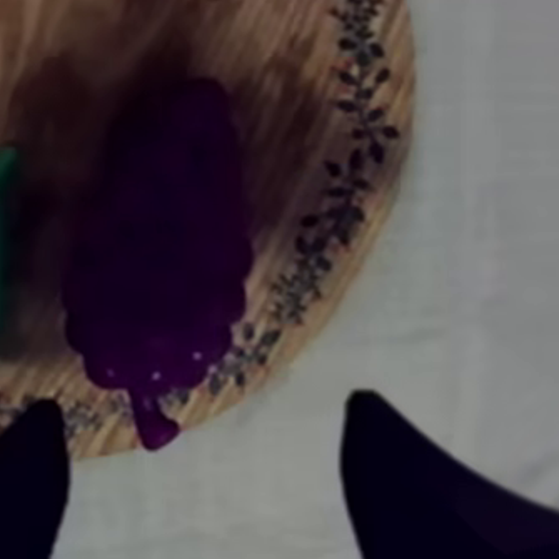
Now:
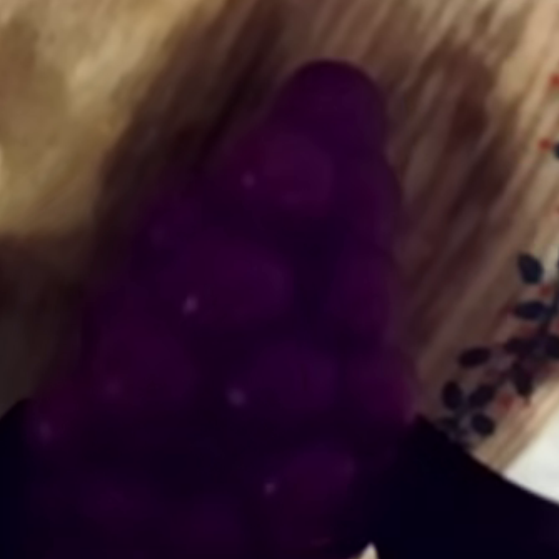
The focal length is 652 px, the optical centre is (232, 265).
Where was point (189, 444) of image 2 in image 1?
[165, 228]
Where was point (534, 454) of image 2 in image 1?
[366, 295]
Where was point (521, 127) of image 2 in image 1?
[316, 95]
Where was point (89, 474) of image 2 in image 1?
[119, 250]
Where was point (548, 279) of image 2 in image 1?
[345, 174]
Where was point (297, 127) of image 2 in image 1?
[202, 95]
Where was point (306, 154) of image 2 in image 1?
[207, 105]
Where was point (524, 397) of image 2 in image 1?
[344, 245]
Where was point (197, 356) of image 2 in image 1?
[166, 188]
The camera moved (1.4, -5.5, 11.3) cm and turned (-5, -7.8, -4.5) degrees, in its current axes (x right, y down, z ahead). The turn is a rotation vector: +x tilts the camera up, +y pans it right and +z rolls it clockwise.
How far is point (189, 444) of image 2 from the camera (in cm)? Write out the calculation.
In image 1: (165, 228)
Lens distortion: too large to triangulate
Depth by eye ≈ 8.8 cm
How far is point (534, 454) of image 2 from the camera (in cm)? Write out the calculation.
In image 1: (366, 295)
Lens distortion: too large to triangulate
Depth by eye ≈ 15.3 cm
